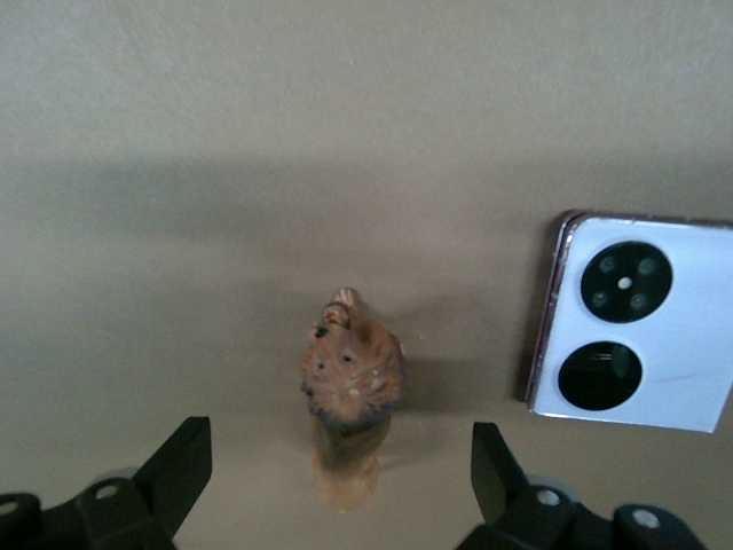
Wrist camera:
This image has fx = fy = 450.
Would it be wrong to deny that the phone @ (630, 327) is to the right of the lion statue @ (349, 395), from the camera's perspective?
yes
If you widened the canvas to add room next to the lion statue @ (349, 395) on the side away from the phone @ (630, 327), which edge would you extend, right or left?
left
